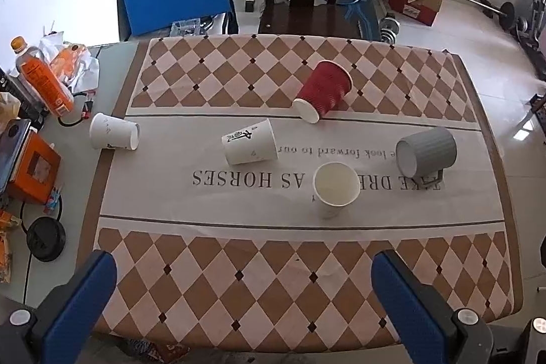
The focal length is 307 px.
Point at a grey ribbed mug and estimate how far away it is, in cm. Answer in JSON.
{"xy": [426, 150], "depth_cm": 48.5}
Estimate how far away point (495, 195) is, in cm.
51.2
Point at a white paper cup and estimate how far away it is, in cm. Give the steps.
Pixel: (335, 186)
Edges: (312, 191), (360, 187)
Apparent size = sqrt((360 - 312)^2 + (191 - 187)^2) = 48 px
Real size: about 7.6 cm
Distance = focal length * real size / apparent size = 307 * 7.6 / 48 = 48.6 cm
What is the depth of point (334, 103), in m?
0.590
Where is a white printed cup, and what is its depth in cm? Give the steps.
Pixel: (249, 147)
Edges: (223, 151), (274, 139)
Apparent size = sqrt((274 - 223)^2 + (151 - 139)^2) = 52 px
Real size: about 9.1 cm
Distance = focal length * real size / apparent size = 307 * 9.1 / 52 = 53.7 cm
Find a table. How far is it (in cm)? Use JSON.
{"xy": [291, 273], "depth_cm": 48.0}
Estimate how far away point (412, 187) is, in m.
0.535
